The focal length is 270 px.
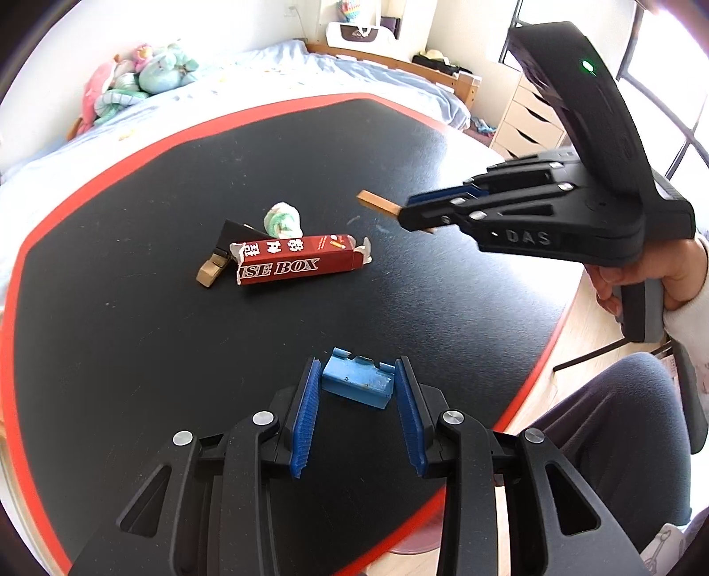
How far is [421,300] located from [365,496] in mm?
129

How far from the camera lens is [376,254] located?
0.660 feet

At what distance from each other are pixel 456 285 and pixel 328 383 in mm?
125

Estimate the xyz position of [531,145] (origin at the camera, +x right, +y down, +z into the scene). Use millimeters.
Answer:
(923, -823, 1058)

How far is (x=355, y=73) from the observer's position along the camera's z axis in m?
0.801

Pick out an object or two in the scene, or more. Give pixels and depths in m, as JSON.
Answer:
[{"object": "crumpled white-green wad", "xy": [283, 223], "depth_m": 0.184}, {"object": "torn red carton", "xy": [293, 261], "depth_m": 0.166}, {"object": "strip", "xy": [377, 201], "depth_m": 0.184}, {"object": "black table", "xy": [134, 355], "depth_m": 0.132}, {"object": "tan block", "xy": [208, 273], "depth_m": 0.164}, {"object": "small blue box", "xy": [358, 382], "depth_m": 0.116}]

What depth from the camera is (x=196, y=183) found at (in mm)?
226

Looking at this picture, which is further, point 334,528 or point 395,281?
point 395,281

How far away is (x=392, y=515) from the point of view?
109 millimetres

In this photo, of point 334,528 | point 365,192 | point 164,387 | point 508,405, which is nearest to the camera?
point 334,528

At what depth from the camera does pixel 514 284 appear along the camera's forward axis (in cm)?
20.7

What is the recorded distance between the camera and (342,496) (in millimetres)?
113

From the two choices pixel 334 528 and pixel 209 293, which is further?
pixel 209 293

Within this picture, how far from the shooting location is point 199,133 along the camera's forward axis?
29.3 centimetres

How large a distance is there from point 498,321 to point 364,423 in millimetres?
122

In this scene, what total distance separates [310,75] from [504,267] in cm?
104.1

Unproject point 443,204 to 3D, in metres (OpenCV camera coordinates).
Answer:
(0.051, -0.057, 0.150)

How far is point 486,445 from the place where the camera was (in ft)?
0.209
